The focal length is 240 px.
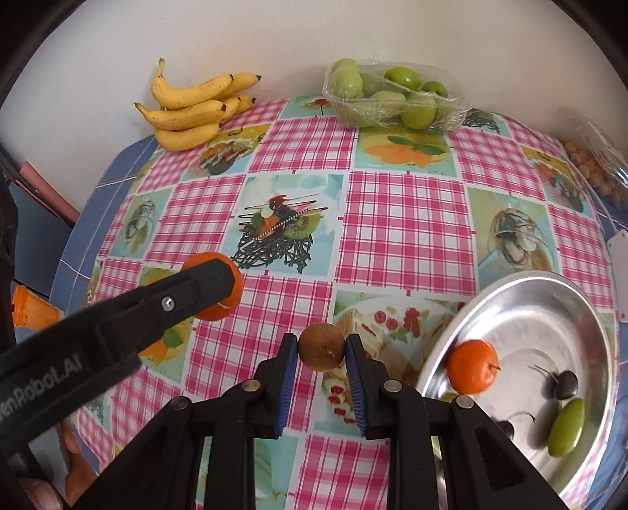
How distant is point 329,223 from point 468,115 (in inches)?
11.73

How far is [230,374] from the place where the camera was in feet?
0.611

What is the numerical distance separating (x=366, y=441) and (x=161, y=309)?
0.541ft

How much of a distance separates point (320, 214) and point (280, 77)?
29.6cm

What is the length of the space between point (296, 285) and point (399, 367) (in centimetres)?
10.8

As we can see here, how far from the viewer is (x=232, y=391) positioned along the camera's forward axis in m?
0.075

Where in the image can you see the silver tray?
(549, 286)

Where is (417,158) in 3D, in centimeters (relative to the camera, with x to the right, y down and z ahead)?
(11.0, -13.2, 23.1)

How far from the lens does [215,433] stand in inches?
2.15

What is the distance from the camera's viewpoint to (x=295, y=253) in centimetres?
21.7

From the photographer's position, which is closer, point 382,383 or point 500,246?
point 382,383

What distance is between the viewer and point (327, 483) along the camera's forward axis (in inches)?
5.44

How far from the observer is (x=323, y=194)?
0.235m

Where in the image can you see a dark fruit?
(506, 428)

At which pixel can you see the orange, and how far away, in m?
(218, 312), 0.112 m

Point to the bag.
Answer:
(589, 164)

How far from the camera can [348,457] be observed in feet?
0.479

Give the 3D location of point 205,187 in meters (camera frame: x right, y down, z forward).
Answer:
(-0.148, -0.117, 0.277)

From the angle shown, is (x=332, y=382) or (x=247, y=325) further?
(x=247, y=325)

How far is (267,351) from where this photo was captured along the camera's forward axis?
18.9 cm

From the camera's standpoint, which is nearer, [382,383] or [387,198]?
[382,383]
